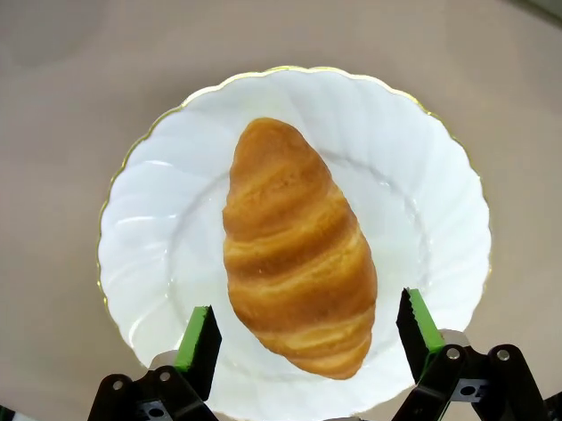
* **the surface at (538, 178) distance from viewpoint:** 17 cm
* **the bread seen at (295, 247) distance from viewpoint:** 12 cm
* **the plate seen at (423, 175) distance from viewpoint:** 15 cm
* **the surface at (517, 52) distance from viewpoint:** 14 cm
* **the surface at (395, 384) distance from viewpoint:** 19 cm
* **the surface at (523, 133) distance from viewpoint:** 16 cm
